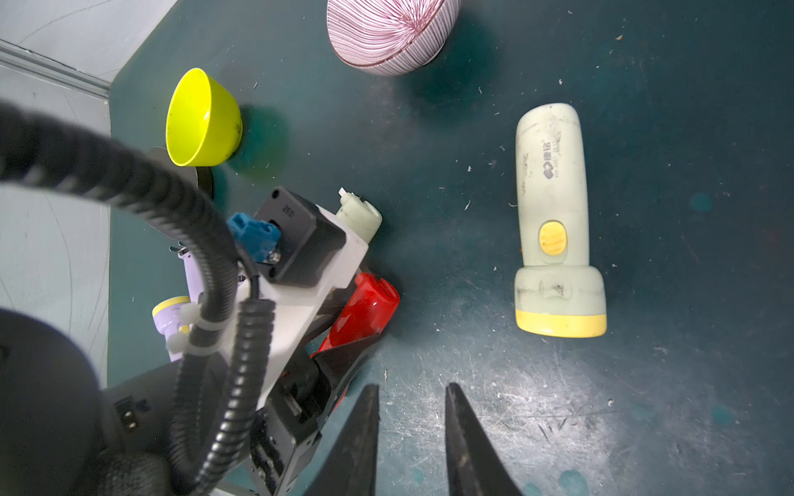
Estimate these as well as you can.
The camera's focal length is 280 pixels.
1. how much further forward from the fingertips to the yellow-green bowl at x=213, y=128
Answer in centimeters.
28.5 cm
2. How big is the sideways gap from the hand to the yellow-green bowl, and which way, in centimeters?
left by 23.2 cm
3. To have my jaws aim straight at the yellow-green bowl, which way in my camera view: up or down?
up
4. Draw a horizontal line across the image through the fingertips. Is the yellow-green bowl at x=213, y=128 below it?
no
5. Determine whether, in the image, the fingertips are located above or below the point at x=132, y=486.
above
